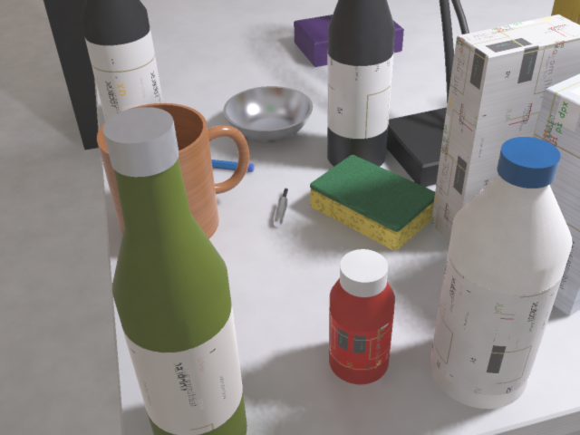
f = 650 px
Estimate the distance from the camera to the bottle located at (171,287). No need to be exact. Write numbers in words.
thirty-one centimetres

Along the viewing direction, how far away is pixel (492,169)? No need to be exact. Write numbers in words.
fifty-one centimetres

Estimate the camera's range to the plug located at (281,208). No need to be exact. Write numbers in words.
fifty-nine centimetres

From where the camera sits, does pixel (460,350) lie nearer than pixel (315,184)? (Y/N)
Y

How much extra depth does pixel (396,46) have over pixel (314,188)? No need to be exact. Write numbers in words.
twenty-six centimetres

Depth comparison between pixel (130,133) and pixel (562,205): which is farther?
pixel (562,205)

